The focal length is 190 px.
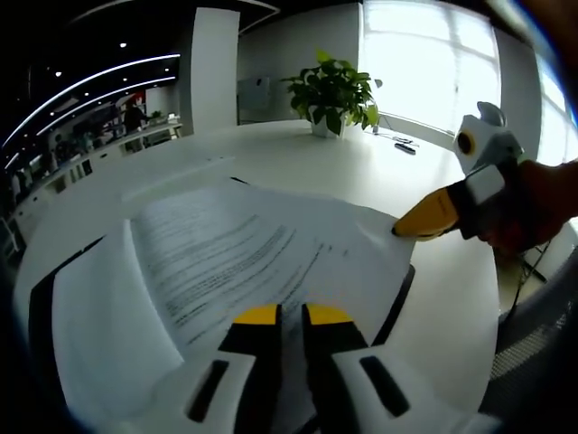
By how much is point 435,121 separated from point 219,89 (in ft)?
9.317

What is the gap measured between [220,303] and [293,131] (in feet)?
2.627

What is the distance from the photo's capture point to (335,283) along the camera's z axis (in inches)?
5.54

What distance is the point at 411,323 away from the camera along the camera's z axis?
0.379ft

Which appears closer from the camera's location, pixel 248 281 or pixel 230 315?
pixel 230 315

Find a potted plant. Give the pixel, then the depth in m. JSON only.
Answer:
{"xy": [333, 90], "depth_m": 0.553}

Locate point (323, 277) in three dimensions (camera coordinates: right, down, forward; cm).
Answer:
(2.6, 4.8, 14.7)

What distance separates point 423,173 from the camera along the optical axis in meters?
0.433

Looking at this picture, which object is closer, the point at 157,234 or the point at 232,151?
the point at 157,234

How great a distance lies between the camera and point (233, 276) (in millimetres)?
145

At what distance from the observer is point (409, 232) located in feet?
0.369

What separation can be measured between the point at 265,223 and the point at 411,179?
1.204 feet

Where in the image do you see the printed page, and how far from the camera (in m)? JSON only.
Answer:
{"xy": [234, 244], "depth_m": 0.177}

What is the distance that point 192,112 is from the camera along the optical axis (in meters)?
2.064

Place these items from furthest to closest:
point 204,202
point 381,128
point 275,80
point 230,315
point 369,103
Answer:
point 275,80
point 381,128
point 369,103
point 204,202
point 230,315

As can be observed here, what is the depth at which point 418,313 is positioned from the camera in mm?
122

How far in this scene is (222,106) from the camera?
2360mm

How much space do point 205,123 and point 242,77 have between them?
1.378 m

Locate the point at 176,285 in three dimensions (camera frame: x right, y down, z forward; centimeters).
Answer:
(-9.4, 5.6, 12.8)
